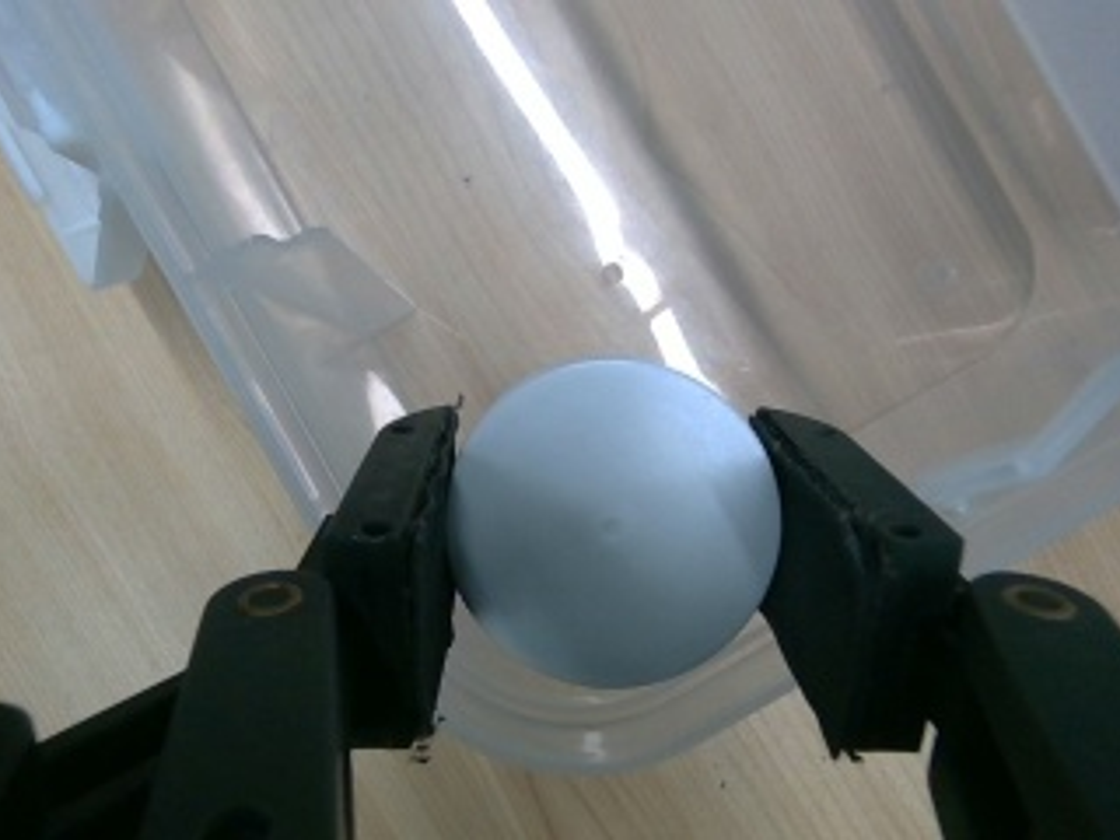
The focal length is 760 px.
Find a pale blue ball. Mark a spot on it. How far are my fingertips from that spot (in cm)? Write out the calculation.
Where the fingertips would meet: pixel (597, 463), depth ≈ 11.2 cm
Pale blue ball: pixel (610, 523), depth ≈ 8.5 cm
Forward = object depth - fingertip depth = 8.5 - 11.2 = -2.7 cm
Right of the fingertips ≈ -0.1 cm
Down from the fingertips ≈ 0.5 cm
Straight-line distance = sqrt(forward^2 + right^2 + down^2) = sqrt((-2.7)^2 + (-0.1)^2 + 0.5^2) = 2.7 cm
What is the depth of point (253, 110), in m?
0.215
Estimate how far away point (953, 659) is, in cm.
6.9
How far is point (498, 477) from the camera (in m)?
0.088
